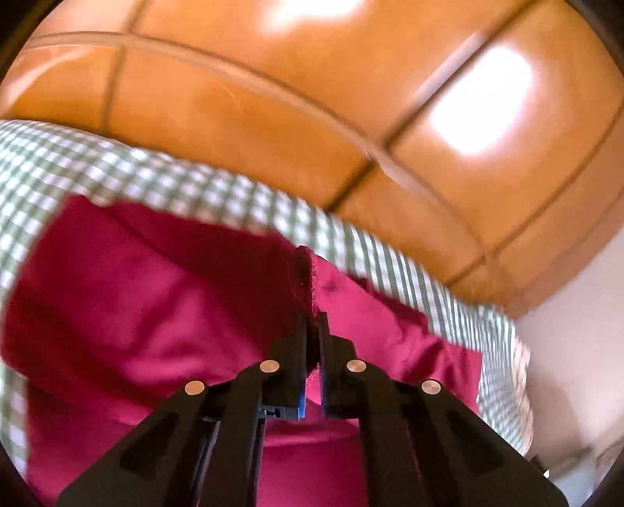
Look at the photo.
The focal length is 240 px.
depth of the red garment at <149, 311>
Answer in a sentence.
The camera's distance to the red garment at <149, 311> comes out to 14.2 cm.
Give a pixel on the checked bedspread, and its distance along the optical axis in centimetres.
<163, 183>, 21.3 cm
